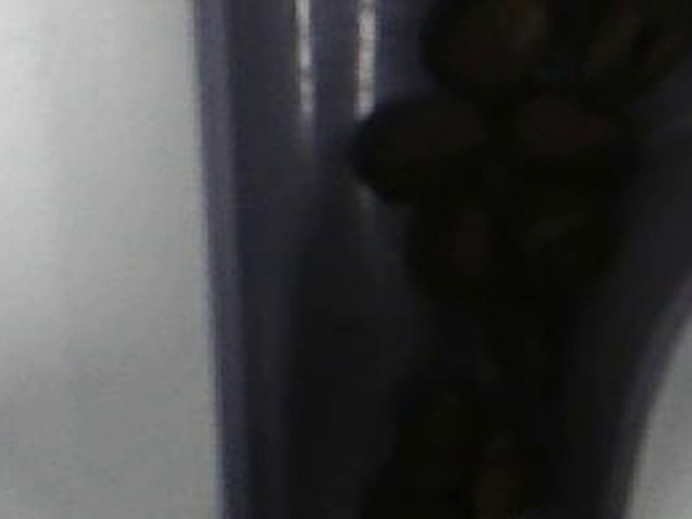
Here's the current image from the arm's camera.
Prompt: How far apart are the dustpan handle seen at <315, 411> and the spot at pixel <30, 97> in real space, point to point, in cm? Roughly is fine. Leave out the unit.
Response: 4

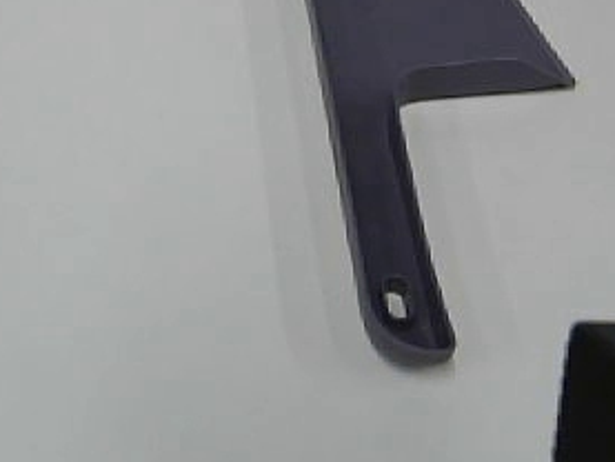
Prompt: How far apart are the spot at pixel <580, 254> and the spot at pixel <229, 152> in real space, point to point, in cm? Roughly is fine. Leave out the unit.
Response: 15

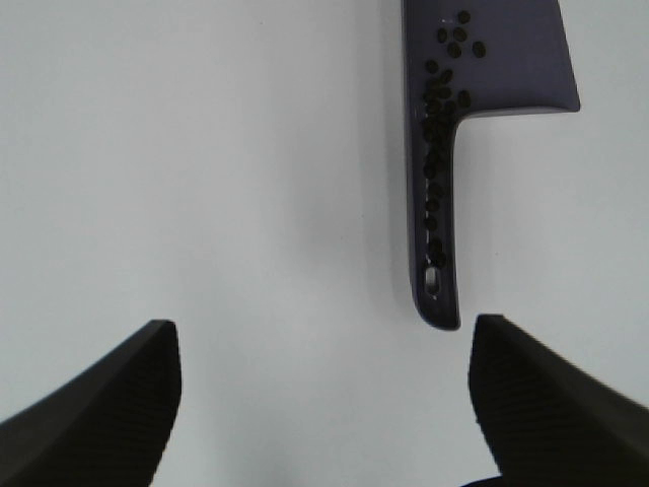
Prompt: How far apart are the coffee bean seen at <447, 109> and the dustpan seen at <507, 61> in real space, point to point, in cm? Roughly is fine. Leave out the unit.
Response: 5

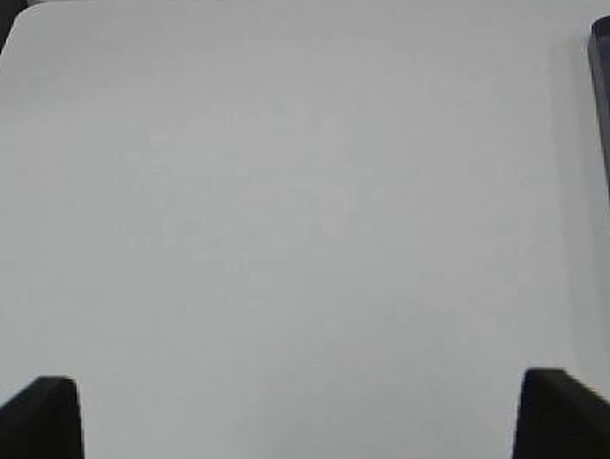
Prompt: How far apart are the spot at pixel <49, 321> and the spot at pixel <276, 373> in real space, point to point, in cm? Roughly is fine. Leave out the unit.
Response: 14

